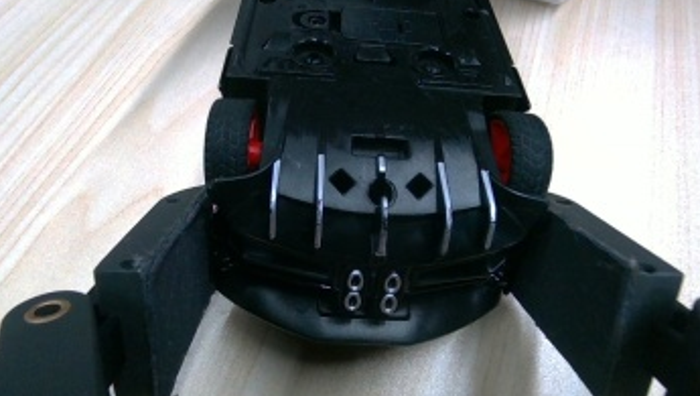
What's the depth of the toy car at pixel (370, 133) in this frame?
Answer: 75 mm
What's the distance from my viewpoint to point (522, 250)?
Answer: 87 mm
Determine the distance from the toy car at pixel (370, 133) to point (520, 53).
Answer: 97 mm
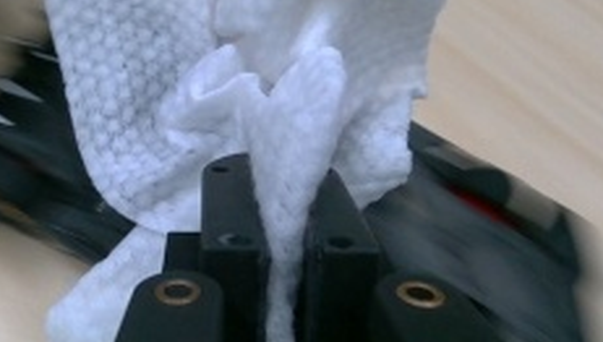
What's the depth of point (238, 223) in this frame?
Answer: 78 mm
What's the distance from my viewpoint to point (275, 63)?
Answer: 96 mm
Determine the distance from point (186, 212) to point (118, 288).
Answer: 17 mm
